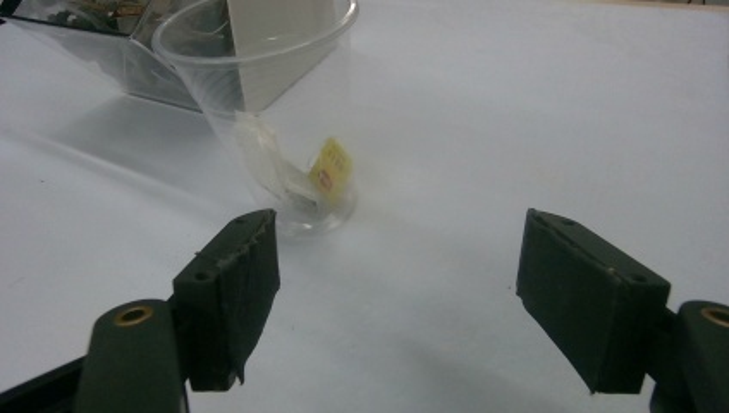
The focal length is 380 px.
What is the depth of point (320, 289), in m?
0.161
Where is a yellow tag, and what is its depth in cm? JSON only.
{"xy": [330, 172], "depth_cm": 18.1}
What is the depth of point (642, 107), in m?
0.228
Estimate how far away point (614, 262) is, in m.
0.069
